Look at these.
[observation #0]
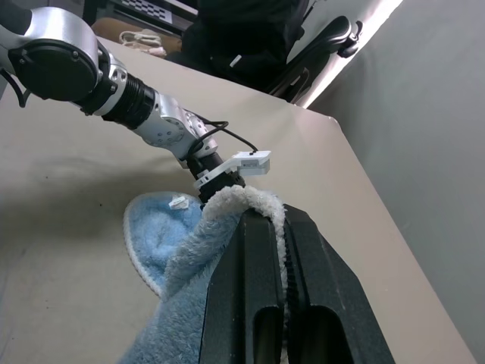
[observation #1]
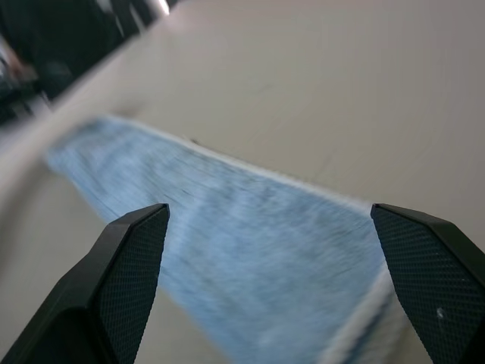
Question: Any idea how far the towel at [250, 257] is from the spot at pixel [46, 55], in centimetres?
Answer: 107.0 cm

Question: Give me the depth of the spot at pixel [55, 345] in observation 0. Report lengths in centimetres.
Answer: 26.5 cm

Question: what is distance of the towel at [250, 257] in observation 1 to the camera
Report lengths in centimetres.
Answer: 18.8 cm

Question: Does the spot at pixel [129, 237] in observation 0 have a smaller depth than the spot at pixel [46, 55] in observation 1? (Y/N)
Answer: Y

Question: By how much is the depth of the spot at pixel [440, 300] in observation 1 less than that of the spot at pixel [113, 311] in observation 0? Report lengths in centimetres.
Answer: 23.3 cm

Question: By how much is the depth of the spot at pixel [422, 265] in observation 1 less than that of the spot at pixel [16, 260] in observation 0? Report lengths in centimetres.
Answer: 21.3 cm

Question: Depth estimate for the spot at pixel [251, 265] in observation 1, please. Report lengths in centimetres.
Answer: 18.5 cm

